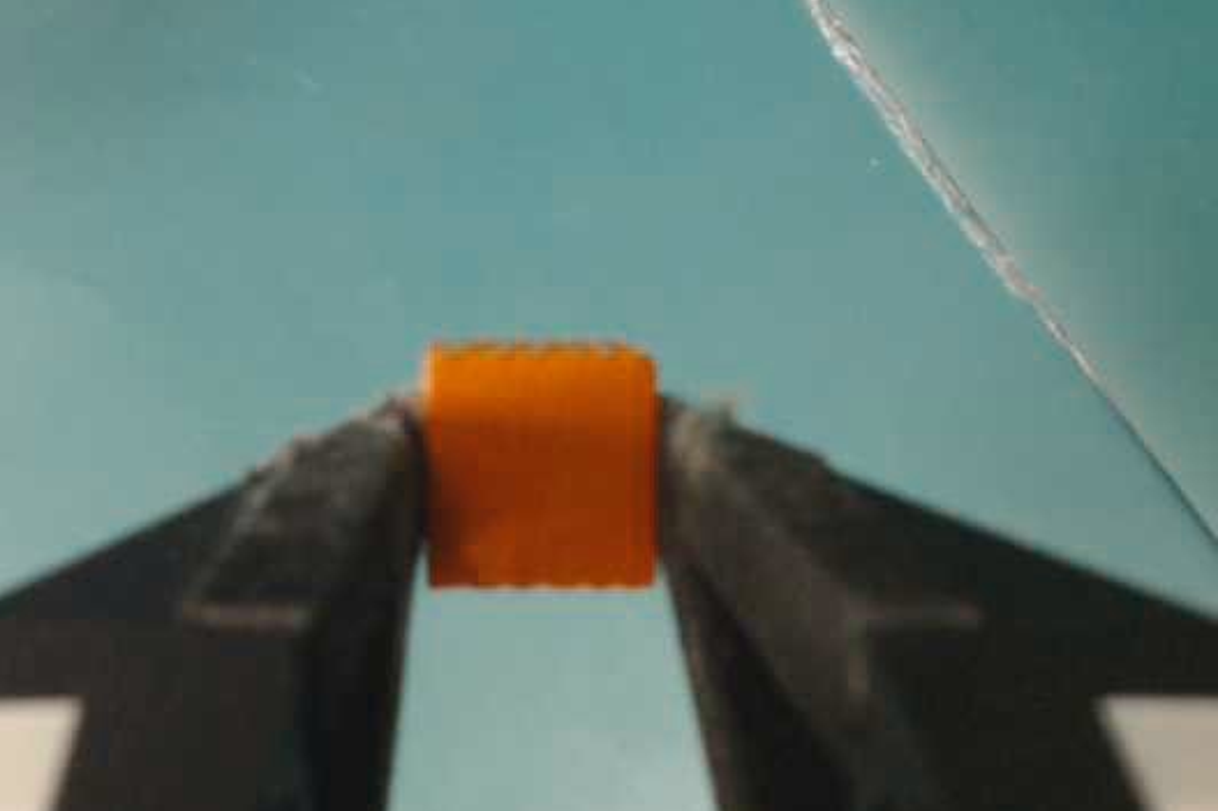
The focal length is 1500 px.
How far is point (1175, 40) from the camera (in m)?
0.36
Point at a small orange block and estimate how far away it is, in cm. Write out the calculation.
Position in the image: (541, 433)
Edge pixels: (540, 345), (540, 583)
Span in the image = 583 - 345 = 238 px
Physical span ≈ 2.2 cm
Depth = focal length · physical span / span in the image = 1500 · 2.2 / 238 = 13.9 cm
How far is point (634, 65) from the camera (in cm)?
36.0
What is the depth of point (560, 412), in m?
0.14
